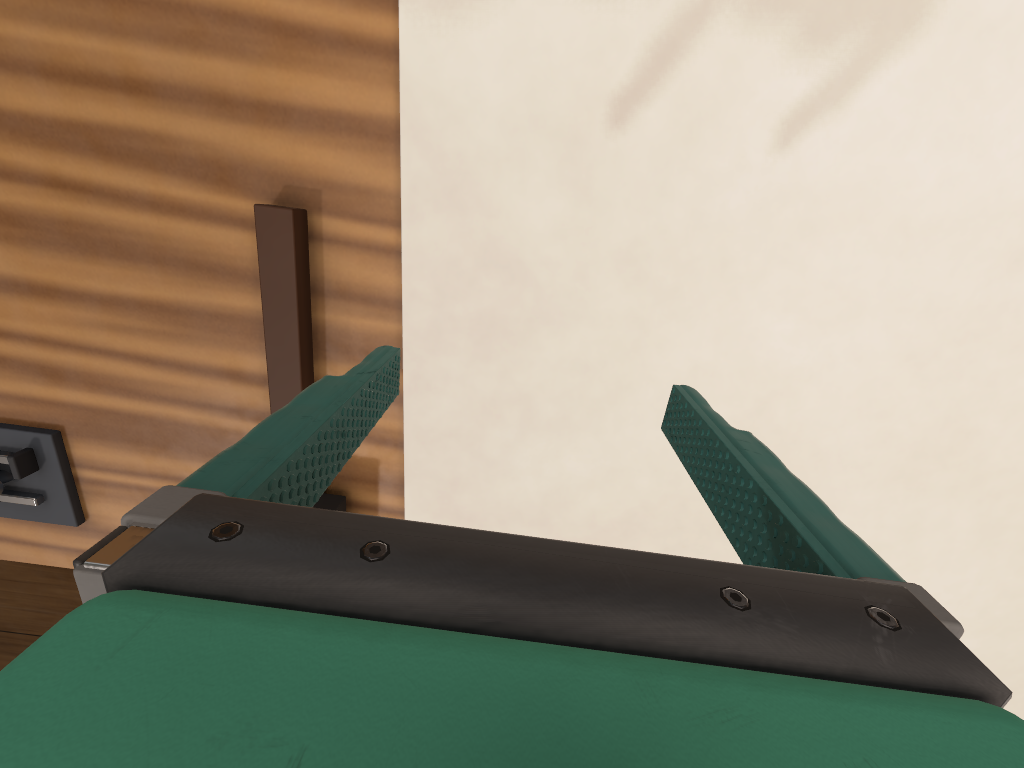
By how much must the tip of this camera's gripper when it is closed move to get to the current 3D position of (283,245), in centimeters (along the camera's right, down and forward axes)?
(-21.5, -12.6, 17.9)

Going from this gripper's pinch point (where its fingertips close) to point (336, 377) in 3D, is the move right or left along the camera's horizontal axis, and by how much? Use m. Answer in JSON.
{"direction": "left", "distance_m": 0.075}

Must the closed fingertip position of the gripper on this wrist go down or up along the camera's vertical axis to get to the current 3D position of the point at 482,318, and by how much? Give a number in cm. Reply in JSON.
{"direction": "up", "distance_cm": 6.7}

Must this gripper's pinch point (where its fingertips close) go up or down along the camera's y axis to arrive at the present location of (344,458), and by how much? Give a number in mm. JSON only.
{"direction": "down", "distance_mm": 23}

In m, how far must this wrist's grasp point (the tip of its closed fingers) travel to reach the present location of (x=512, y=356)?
0.231

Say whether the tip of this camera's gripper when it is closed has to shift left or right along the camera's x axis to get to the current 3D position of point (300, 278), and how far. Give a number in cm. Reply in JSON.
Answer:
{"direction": "left", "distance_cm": 20.8}

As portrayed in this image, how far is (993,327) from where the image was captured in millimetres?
408

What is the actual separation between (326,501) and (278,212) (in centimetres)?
30.2

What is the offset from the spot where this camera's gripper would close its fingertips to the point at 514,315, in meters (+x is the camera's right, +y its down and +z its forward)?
(-0.008, -0.069, 0.213)

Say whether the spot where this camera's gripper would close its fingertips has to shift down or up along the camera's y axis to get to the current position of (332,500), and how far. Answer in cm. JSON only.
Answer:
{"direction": "down", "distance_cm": 12.9}

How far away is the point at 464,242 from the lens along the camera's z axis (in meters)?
0.399

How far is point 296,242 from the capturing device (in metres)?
0.389

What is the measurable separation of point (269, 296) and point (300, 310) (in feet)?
0.094

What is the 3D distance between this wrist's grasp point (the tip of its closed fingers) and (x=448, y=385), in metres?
0.254

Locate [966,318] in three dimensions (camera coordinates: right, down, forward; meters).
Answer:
(0.427, -0.062, 0.406)

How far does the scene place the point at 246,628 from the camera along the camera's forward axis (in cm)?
5.4

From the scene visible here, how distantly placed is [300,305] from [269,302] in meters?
0.027

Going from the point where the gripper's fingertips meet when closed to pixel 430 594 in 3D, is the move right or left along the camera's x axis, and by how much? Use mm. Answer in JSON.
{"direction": "left", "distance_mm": 22}

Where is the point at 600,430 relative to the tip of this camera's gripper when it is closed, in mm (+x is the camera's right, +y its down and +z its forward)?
(84, 47, 254)

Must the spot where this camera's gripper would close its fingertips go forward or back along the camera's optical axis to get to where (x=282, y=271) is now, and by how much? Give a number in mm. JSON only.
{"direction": "forward", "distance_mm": 187}
